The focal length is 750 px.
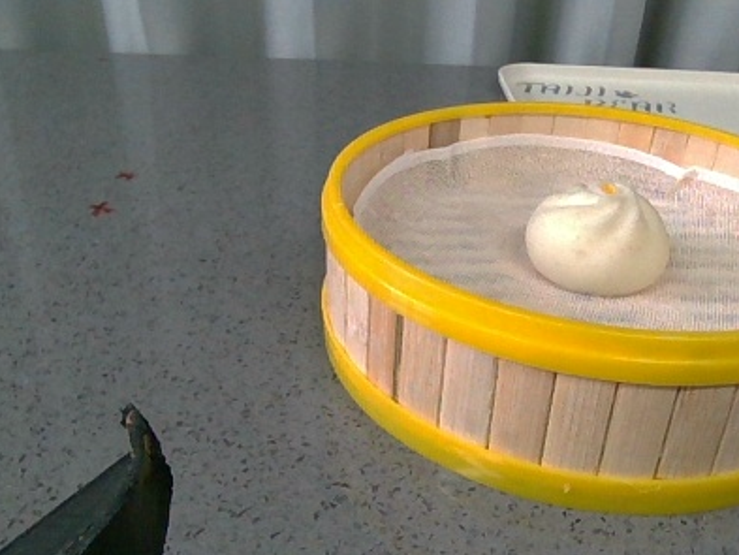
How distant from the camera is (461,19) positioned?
70.6cm

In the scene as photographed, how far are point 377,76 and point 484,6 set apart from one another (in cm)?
11.8

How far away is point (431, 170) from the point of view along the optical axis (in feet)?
1.22

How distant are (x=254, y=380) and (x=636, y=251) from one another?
6.14 inches

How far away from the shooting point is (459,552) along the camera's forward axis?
0.718 feet

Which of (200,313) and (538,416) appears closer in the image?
(538,416)

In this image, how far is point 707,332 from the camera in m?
0.21

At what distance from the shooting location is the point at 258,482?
0.24 metres

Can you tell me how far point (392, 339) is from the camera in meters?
0.24

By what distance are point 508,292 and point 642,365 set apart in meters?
0.10

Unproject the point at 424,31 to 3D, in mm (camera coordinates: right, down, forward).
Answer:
(53, -236, 729)

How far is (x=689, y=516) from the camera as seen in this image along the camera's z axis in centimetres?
23.0

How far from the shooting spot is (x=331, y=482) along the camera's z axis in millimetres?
244

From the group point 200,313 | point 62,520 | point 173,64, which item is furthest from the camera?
point 173,64

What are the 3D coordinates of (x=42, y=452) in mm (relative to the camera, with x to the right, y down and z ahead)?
(-110, 59, 256)

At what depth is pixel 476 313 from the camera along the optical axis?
0.710ft

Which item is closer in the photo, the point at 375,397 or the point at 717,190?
the point at 375,397

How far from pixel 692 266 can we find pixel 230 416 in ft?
0.67

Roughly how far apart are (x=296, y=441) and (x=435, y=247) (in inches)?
4.26

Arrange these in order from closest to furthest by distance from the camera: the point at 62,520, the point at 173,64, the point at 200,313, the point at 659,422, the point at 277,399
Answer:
the point at 62,520, the point at 659,422, the point at 277,399, the point at 200,313, the point at 173,64

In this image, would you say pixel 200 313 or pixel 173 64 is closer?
pixel 200 313

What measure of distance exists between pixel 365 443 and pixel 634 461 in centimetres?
9.1

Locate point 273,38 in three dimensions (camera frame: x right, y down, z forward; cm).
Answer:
(-9.1, -22.7, 73.1)
